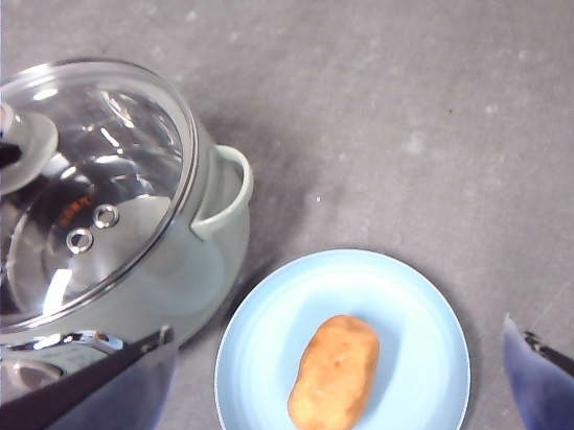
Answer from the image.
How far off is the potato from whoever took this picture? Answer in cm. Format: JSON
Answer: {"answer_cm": 33.2}
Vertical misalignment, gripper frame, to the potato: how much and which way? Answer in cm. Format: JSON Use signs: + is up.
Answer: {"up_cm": -14.2}
